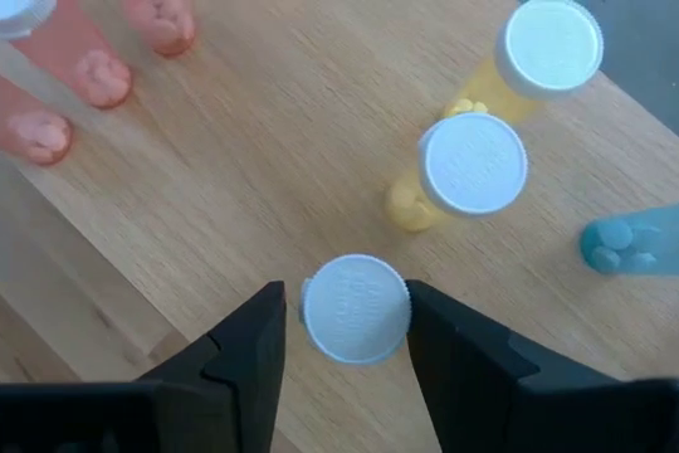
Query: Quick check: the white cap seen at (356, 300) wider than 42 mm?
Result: no
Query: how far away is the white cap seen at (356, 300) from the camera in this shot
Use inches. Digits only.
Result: 3.8
